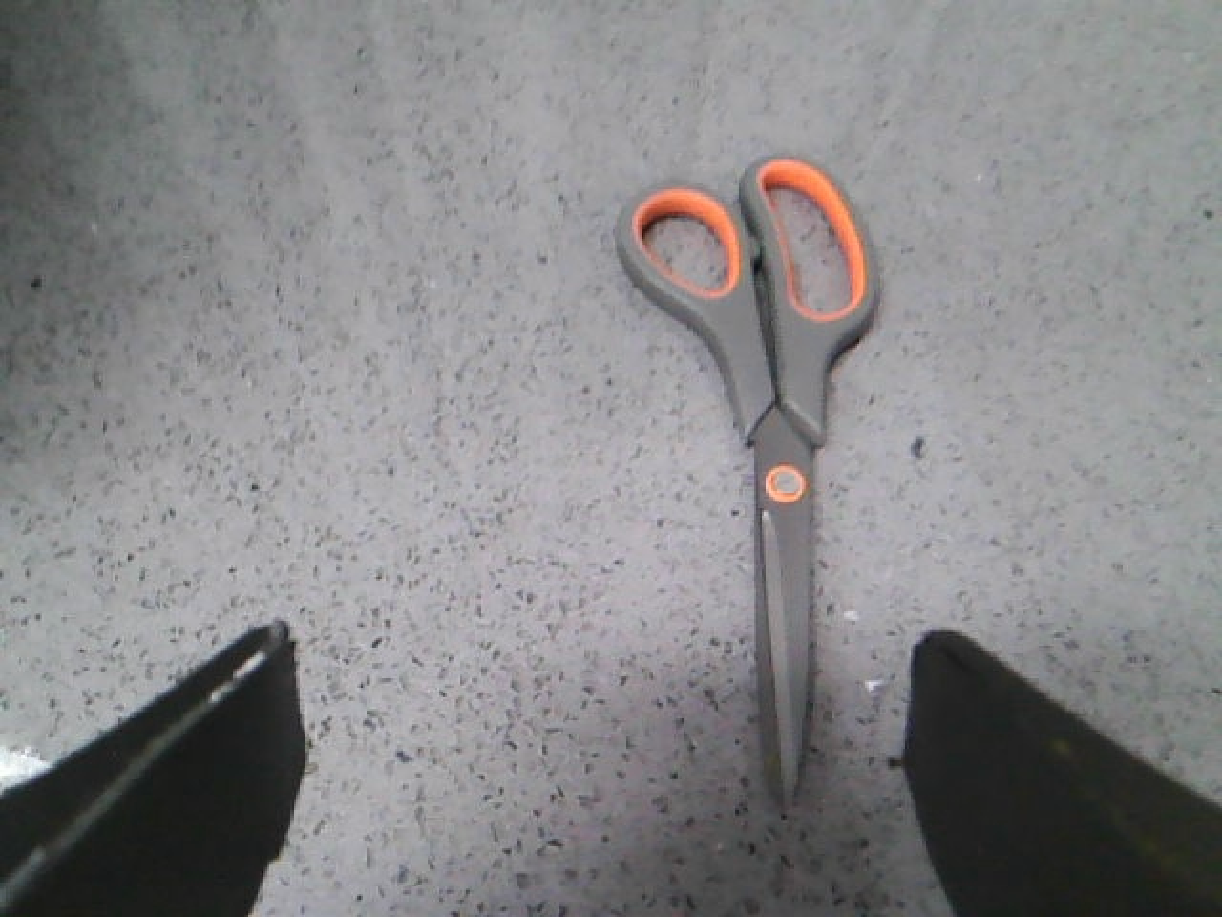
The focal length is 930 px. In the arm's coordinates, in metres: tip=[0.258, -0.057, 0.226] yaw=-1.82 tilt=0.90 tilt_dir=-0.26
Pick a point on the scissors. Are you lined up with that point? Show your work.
Scissors: pixel (774, 344)
Spot straight below the gripper: (617, 835)
Offset right in the picture ≈ 0.050 m
Offset up in the picture ≈ 0.132 m
Picture right, in the arm's axes = (cos(yaw), sin(yaw)) = (cos(-1.82), sin(-1.82)) = (-0.247, -0.969)
Picture up, in the arm's axes = (-sin(yaw), cos(yaw)) = (0.969, -0.247)
Move = offset right * picture right + offset up * picture up = 0.050 * (-0.247, -0.969) + 0.132 * (0.969, -0.247) = (0.116, -0.081) m
New position = tip + move = (0.258, -0.057) + (0.116, -0.081) = (0.374, -0.138) m
Length of the move = sqrt(0.116^2 + (-0.081)^2) = 0.141 m
Lined up (within 0.02 m)? 0.141 >= 0.02, so no
